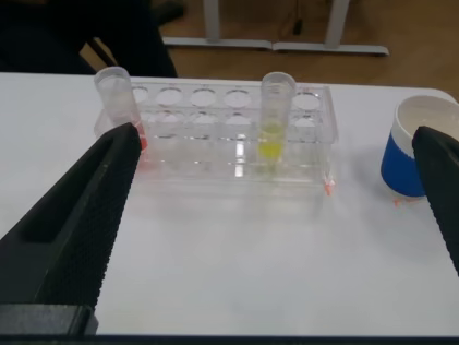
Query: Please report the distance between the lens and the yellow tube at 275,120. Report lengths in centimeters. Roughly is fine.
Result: 34cm
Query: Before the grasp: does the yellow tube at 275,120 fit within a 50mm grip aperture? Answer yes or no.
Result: yes
